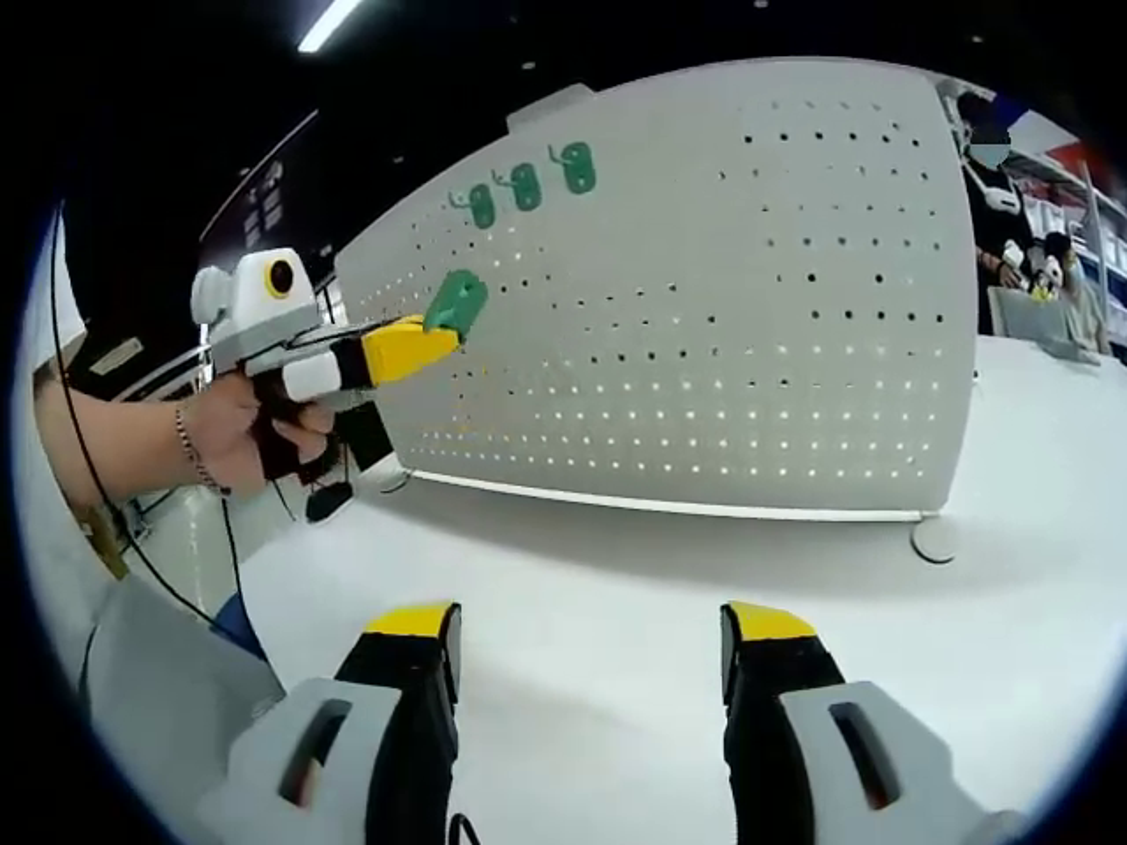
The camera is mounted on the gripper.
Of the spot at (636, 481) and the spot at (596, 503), the spot at (596, 503) is lower.
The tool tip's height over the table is 12.3 cm.
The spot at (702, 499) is 1.7 cm above the table.
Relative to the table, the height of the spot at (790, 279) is 20.6 cm.
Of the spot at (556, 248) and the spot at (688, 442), the spot at (688, 442) is lower.
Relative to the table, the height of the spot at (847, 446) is 7.5 cm.
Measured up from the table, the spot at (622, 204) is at 27.7 cm.
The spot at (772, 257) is 22.2 cm above the table.
